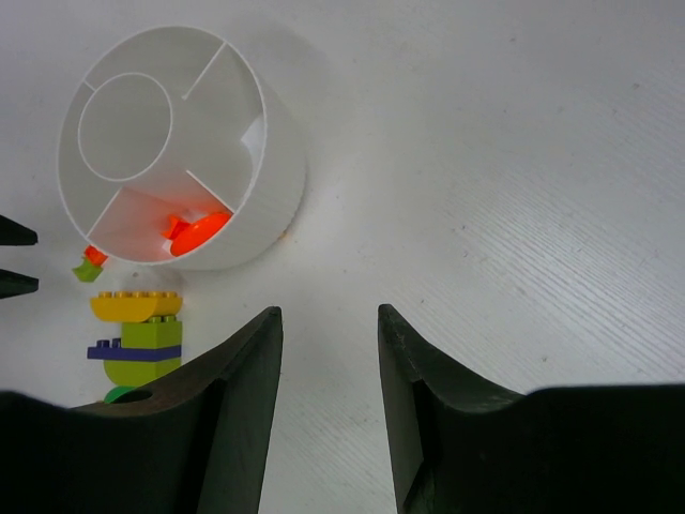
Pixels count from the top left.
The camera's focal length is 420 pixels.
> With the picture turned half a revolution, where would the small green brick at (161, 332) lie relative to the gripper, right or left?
right
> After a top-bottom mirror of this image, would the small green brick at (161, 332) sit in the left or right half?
left
